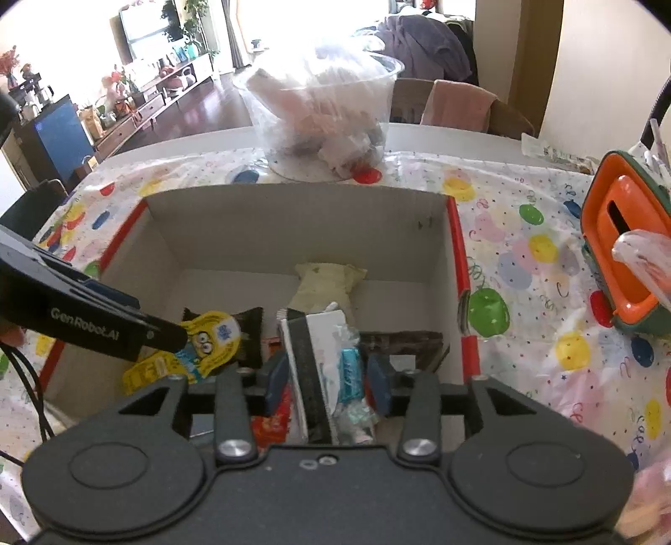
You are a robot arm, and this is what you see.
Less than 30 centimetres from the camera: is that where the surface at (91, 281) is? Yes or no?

Yes

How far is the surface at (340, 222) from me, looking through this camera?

Approximately 25.8 centimetres

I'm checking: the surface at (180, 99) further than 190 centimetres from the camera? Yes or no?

Yes

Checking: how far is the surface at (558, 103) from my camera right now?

Approximately 68.7 centimetres

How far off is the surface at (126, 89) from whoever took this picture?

Approximately 219.6 centimetres

